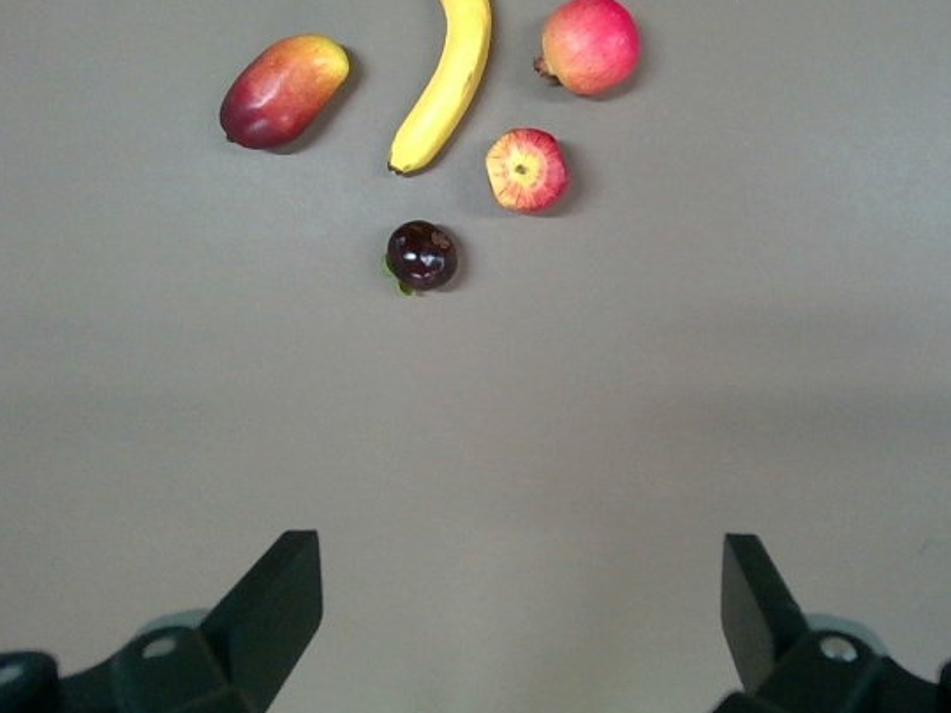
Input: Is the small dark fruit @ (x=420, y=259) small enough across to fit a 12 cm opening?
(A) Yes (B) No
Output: (A)
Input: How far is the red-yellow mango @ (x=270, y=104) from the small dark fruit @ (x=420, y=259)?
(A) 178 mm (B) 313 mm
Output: (A)
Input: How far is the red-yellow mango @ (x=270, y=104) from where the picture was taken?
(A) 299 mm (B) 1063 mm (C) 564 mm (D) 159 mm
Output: (C)
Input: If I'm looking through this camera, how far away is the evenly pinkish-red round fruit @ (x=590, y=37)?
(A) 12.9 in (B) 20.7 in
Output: (B)
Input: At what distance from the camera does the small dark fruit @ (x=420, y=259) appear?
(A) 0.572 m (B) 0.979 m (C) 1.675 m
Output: (A)
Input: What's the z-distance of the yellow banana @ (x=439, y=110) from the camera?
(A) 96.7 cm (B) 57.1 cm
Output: (B)
